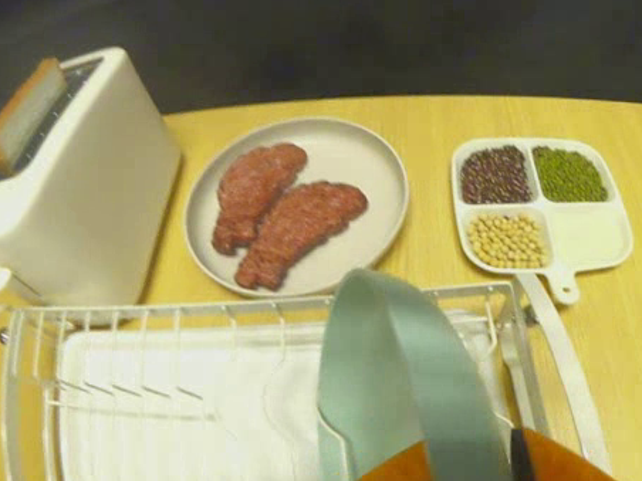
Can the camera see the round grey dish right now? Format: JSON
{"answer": true}
